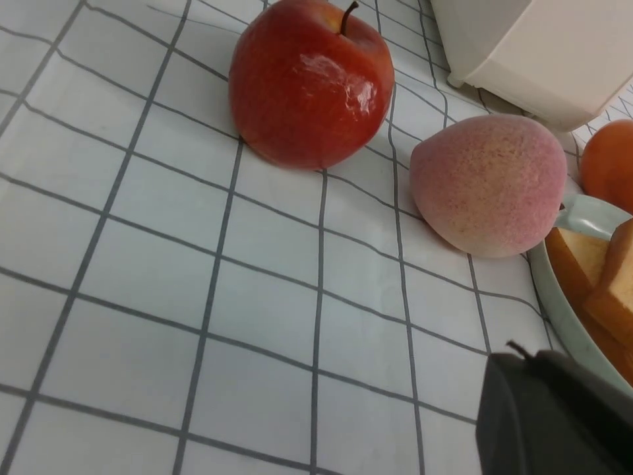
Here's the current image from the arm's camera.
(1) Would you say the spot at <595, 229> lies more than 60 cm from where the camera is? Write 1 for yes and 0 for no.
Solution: 0
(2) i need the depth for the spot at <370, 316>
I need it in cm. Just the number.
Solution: 27.2
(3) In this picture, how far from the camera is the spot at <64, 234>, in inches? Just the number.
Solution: 8.4
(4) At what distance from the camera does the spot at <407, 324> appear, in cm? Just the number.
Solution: 28.2
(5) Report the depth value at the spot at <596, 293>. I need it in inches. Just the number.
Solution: 12.9
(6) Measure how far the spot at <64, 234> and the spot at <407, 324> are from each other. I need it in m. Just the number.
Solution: 0.156
